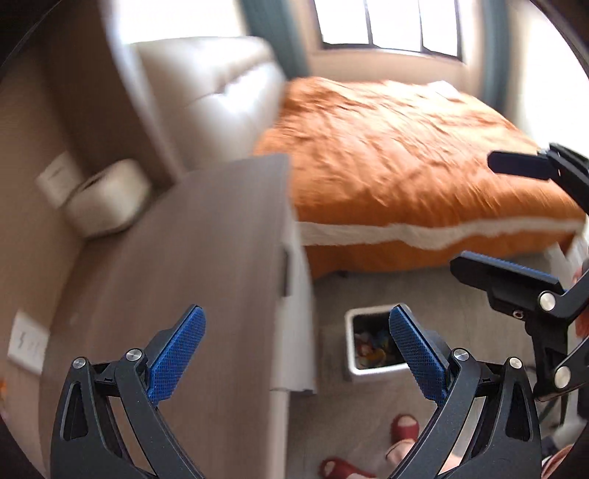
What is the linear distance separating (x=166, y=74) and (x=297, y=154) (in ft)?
1.897

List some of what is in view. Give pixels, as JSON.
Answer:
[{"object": "bin", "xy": [352, 324]}]

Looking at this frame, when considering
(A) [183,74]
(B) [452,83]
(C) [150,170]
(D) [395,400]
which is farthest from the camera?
(B) [452,83]

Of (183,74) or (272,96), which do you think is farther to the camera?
(272,96)

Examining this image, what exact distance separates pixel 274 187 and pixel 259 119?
2.437ft

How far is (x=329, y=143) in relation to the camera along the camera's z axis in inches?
33.94

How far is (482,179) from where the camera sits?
61.1 cm

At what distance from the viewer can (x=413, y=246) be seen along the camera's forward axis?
2.326 ft

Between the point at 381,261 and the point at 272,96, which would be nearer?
the point at 381,261

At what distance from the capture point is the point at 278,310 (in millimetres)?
185

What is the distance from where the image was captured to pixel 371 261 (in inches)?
33.00

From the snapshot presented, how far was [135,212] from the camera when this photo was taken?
0.310 m

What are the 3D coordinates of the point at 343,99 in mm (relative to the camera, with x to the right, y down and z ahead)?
(314, -951, 1216)

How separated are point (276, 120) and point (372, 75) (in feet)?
4.683

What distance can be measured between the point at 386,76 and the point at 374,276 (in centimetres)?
201.2

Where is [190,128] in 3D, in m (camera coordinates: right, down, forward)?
(-0.266, -0.300, 0.475)

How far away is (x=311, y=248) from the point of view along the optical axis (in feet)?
2.571

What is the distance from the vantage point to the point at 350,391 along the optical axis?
743 mm
